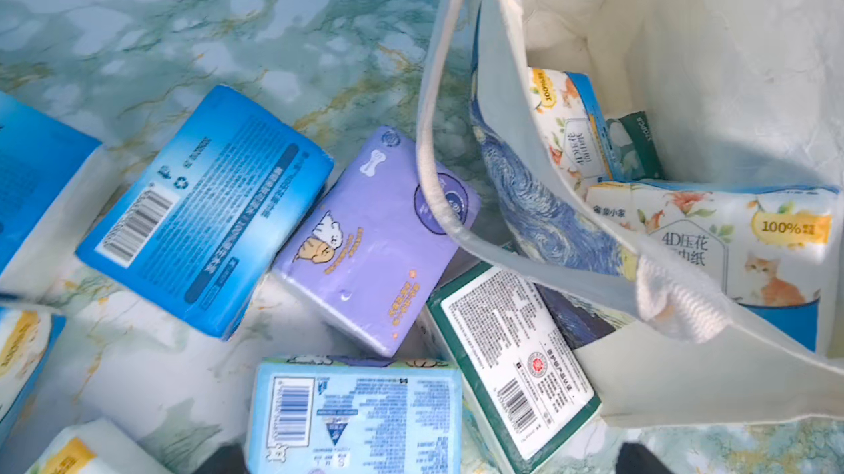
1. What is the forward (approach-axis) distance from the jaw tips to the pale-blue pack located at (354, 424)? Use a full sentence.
Depth-wise, along the approach, the pale-blue pack located at (354, 424) lies in front of the fingers by 134 millimeters.
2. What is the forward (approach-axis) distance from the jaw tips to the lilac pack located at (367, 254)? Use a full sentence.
Depth-wise, along the approach, the lilac pack located at (367, 254) lies in front of the fingers by 196 millimeters.
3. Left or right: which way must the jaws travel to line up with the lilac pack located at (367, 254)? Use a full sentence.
In this image, the lilac pack located at (367, 254) sits on the gripper's left.
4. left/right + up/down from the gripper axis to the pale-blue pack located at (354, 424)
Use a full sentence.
Move the gripper 42 millimeters to the left and 149 millimeters down.
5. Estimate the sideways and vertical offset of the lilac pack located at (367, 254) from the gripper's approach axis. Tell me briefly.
You'd move 36 millimeters to the left and 70 millimeters down.
